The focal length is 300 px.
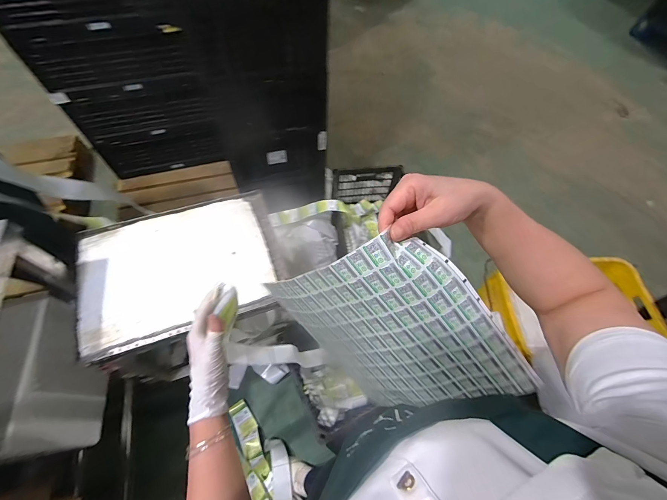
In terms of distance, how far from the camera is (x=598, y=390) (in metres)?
0.24

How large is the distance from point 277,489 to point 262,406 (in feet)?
0.89

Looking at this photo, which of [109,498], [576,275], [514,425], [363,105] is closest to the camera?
[514,425]

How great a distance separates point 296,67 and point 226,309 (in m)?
0.82

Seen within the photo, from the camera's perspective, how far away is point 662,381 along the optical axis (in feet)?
0.71

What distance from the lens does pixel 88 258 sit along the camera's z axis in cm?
84.1

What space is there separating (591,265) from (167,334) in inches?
34.04

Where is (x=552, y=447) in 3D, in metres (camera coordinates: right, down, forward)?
(0.159, 0.144, 0.217)

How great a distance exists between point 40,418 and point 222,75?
108.4 centimetres

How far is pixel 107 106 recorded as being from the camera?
1279mm

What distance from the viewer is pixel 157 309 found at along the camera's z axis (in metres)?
0.79

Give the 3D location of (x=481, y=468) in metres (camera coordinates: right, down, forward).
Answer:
(0.115, 0.169, 0.231)

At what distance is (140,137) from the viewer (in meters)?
1.42

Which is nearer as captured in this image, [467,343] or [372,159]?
[467,343]

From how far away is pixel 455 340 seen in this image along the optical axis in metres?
0.33

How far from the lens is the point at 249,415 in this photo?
118.1 centimetres

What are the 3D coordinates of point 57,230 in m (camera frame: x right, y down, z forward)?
(-0.987, -0.068, 1.068)

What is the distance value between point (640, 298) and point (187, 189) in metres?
2.16

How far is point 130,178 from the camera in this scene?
1.53 metres

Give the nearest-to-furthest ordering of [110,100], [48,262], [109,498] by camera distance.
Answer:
[48,262] < [109,498] < [110,100]

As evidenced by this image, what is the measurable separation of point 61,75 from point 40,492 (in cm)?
141.8

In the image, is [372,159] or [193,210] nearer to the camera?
[193,210]

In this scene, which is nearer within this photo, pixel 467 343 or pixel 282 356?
pixel 467 343
